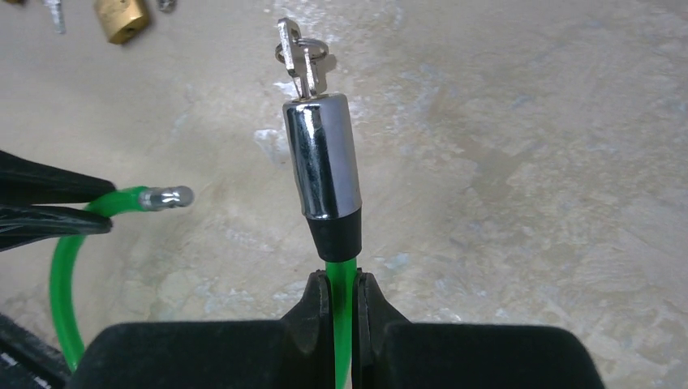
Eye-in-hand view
Looking at the point at (535, 274) and the point at (144, 142), what sits nearer the lens is the point at (535, 274).
Along the camera's viewing axis, the point at (238, 68) is 24.4 centimetres out.
The camera is separated from the point at (167, 248) by 27.3 centimetres.
The z-distance from the camera to the point at (214, 181) is 25.7 centimetres.
